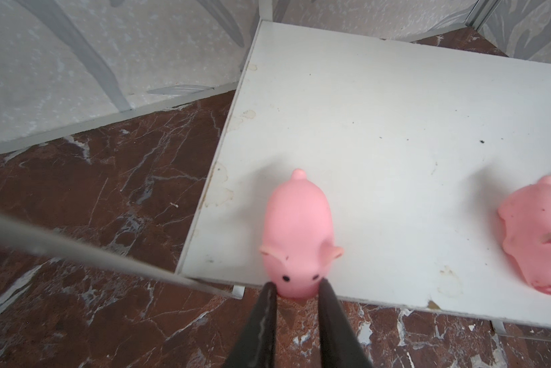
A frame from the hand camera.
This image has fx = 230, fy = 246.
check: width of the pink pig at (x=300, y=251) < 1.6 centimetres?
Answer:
no
